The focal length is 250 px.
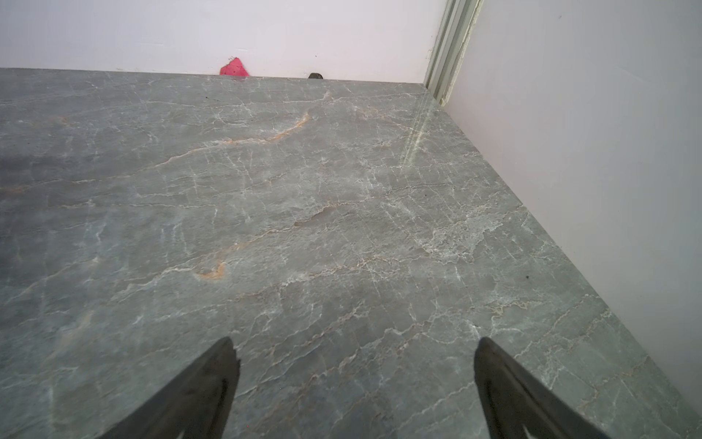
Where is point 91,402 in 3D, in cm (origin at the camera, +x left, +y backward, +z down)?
(13.5, -12.7, 9.1)

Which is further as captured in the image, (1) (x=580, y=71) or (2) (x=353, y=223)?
(1) (x=580, y=71)

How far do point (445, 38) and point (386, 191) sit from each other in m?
0.30

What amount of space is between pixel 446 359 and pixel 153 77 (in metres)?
0.45

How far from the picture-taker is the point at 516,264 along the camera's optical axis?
21.7 centimetres

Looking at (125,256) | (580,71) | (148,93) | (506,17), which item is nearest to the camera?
(125,256)

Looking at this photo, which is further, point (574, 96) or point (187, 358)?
point (574, 96)

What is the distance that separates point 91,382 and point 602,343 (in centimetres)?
32.9

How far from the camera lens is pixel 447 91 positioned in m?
0.42

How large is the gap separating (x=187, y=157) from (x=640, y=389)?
40.4cm

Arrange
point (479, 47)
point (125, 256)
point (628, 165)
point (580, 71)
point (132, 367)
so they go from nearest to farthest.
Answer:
point (132, 367)
point (125, 256)
point (628, 165)
point (580, 71)
point (479, 47)

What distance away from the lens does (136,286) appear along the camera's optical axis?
165 mm

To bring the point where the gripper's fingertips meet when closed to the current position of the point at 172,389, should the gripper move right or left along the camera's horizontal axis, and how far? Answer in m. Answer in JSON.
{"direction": "left", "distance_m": 0.053}

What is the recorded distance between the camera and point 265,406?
136 mm

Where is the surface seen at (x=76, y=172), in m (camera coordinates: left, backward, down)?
(0.243, -0.216, -0.033)

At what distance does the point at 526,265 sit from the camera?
21.8 centimetres

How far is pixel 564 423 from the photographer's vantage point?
0.06 metres

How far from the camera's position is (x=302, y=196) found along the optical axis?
9.20 inches

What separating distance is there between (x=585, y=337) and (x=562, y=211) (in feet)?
0.43

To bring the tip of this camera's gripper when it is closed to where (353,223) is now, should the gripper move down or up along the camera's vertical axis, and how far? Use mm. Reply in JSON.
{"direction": "up", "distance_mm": 42}

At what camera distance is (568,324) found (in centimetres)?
18.8

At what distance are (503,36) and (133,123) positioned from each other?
470 mm

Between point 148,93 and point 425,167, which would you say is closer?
point 425,167

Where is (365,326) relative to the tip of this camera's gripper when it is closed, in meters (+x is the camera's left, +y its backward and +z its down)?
(-0.008, -0.074, 0.021)

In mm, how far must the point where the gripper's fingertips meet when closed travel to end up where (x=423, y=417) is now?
85

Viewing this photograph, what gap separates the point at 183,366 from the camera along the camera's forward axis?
14.2cm

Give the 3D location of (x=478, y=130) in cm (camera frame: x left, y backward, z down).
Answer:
(-19.0, -37.3, -11.7)
